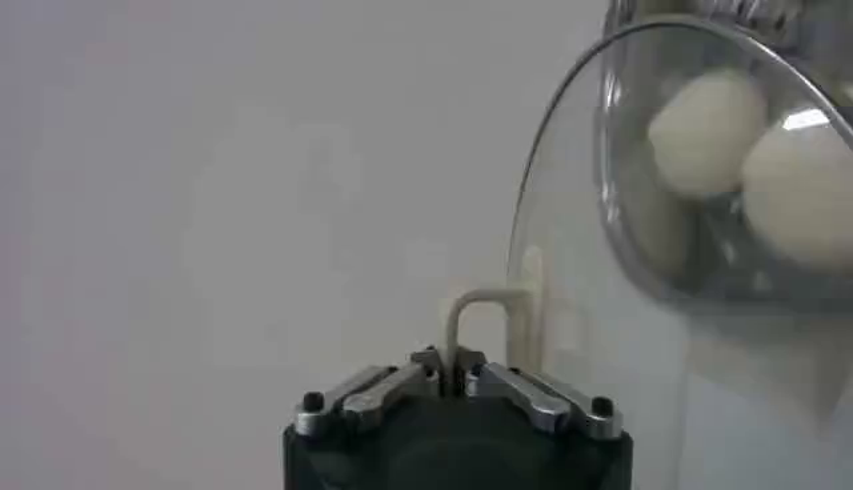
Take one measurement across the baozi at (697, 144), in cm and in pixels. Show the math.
Actual size ≈ 7.5 cm
Opposite edges: (675, 192), (733, 71)
Size in the image = √((733 - 675)² + (192 - 71)²) = 134 px
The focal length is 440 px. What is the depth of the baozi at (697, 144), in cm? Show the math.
Distance = focal length × actual size / size in the image = 440 × 7.5 / 134 = 24.6 cm
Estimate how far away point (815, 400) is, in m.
0.364
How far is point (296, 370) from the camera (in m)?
0.561
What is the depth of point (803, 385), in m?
0.375
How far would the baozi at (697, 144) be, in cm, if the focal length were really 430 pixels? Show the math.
Distance = focal length × actual size / size in the image = 430 × 7.5 / 134 = 24.1 cm
